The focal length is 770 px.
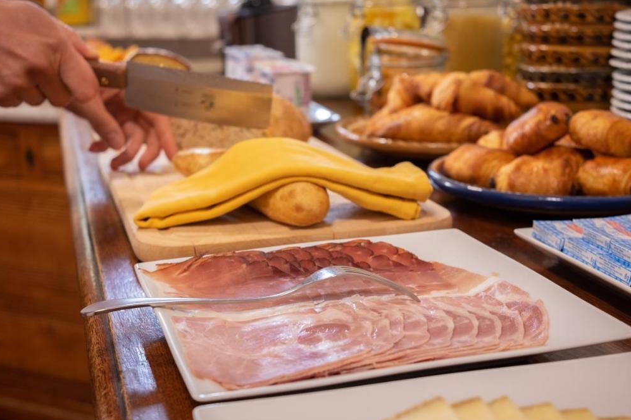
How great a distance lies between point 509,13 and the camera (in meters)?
1.80

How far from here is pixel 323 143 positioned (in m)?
1.49

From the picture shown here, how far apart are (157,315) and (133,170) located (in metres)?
0.66

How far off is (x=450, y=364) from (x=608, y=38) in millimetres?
1096

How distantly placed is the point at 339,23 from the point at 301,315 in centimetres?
167

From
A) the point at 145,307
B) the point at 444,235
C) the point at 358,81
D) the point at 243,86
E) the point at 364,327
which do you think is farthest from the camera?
the point at 358,81

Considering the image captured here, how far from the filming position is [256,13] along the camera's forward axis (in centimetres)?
254

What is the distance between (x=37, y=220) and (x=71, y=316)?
1.14ft

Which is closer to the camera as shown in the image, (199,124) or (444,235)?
(444,235)

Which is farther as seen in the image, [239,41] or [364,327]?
[239,41]

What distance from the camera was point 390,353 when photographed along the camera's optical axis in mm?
575

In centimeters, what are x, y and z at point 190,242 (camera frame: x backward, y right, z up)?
(-88, -14, -4)

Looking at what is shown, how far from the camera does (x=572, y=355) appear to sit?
0.61 m

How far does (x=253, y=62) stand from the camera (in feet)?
6.06

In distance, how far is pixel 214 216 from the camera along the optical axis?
94 centimetres

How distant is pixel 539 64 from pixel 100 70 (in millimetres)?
851

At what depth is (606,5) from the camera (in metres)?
1.45

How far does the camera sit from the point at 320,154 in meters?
1.00

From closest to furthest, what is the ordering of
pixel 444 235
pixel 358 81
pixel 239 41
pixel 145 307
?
pixel 145 307, pixel 444 235, pixel 358 81, pixel 239 41

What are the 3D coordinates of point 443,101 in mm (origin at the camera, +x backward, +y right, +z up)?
(-1322, 219, 185)

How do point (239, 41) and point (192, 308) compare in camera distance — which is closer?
point (192, 308)

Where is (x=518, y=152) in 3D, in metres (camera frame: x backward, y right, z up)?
(-1.07, 0.28, 0.08)

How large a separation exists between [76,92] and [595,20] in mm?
960
